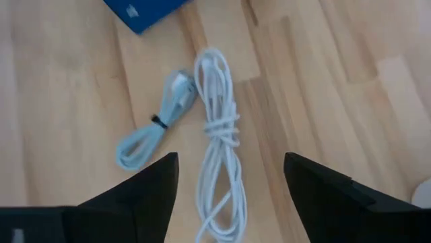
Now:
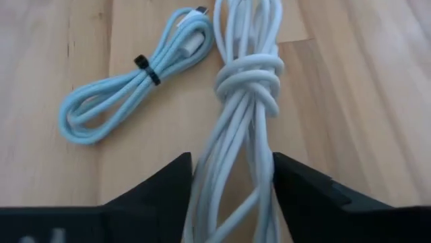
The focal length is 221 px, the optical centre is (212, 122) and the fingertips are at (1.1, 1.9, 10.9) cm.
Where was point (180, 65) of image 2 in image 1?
[178, 113]
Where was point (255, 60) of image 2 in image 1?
[219, 123]
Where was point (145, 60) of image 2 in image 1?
[157, 118]
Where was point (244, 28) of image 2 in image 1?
[214, 90]
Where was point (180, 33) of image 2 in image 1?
[174, 97]
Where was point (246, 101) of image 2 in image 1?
[219, 144]
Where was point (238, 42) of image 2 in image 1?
[212, 101]
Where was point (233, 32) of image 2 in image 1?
[208, 93]
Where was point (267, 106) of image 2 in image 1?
[230, 146]
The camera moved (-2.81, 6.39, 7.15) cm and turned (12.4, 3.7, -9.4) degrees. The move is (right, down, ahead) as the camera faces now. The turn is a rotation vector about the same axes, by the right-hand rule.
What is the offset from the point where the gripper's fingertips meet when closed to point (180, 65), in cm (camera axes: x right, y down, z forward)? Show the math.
In image 1: (178, 113)
Lens distortion: small
Corrected for the turn = (178, 113) rotated by (-12.4, -3.7, 9.4) degrees = (161, 154)
Shift in y = 154 - 65 = 89 px
Pixels from centre = 154 - 122 = 32 px
Depth = (focal length · move down - pixels from centre · move ahead) / shift = (221 · 6.39 - 32 · 7.15) / 89 = (1412.19 - 228.8) / 89 = 1183.39 / 89 = 13.3 cm
Right of the camera = (x - centre x) · depth / focal length = (180 - 212) · 13.3 / 221 = -1.9 cm
Down from the camera = (y - centre y) · depth / focal length = (65 - 122) · 13.3 / 221 = -3.4 cm
Offset = (right, down, depth) - fingertips = (-1.9, -3.4, 13.3) - (1.1, 1.9, 10.9) = (-3.0, -5.3, 2.4) cm
Would the fingertips close on that exact spot? no
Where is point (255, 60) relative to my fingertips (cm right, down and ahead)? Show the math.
In image 1: (219, 123)
Lens distortion: small
Corrected for the turn = (219, 123) rotated by (-12.4, -3.7, 9.4) degrees = (200, 171)
Shift in y = 171 - 60 = 111 px
Pixels from centre = 171 - 122 = 49 px
Depth = (focal length · move down - pixels from centre · move ahead) / shift = (221 · 6.39 - 49 · 7.15) / 111 = (1412.19 - 350.35) / 111 = 1061.84 / 111 = 9.6 cm
Right of the camera = (x - centre x) · depth / focal length = (255 - 212) · 9.6 / 221 = 1.9 cm
Down from the camera = (y - centre y) · depth / focal length = (60 - 122) · 9.6 / 221 = -2.7 cm
Offset = (right, down, depth) - fingertips = (1.9, -2.7, 9.6) - (1.1, 1.9, 10.9) = (0.8, -4.6, -1.3) cm
Would the fingertips close on that exact spot? no
